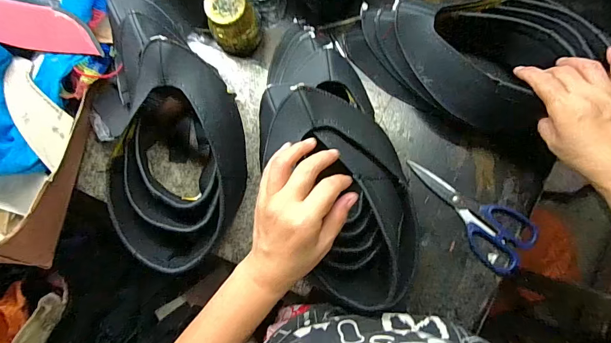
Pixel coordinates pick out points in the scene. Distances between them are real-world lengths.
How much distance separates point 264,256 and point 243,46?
31.1cm

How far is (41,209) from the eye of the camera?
16.62 inches

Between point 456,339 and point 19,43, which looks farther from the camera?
point 19,43

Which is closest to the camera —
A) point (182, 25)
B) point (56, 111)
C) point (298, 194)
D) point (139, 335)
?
point (298, 194)

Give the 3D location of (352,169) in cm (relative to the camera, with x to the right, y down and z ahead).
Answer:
(5.2, -0.2, 38.0)

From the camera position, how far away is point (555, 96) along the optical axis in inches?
14.07

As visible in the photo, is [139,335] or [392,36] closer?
[392,36]

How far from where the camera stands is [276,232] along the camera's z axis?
0.318m

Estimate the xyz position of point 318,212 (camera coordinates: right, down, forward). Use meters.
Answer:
(0.012, 0.036, 0.310)

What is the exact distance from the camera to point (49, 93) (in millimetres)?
436

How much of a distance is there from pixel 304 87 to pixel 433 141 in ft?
0.726

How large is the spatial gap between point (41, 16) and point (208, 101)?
0.264 meters

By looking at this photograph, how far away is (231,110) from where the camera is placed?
16.55 inches

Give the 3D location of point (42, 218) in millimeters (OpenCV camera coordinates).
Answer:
(-329, 58, 431)

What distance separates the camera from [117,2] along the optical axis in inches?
16.60

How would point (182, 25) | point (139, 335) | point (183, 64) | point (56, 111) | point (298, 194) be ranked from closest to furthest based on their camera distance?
point (298, 194), point (183, 64), point (56, 111), point (182, 25), point (139, 335)

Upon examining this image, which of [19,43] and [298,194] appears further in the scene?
[19,43]

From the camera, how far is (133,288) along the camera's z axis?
67.7cm

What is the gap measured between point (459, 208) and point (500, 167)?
0.270 ft

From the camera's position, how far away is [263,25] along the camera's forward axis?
528 millimetres

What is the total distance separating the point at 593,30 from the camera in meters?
0.396

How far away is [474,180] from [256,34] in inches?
14.55

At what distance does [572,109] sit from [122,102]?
53.2 cm
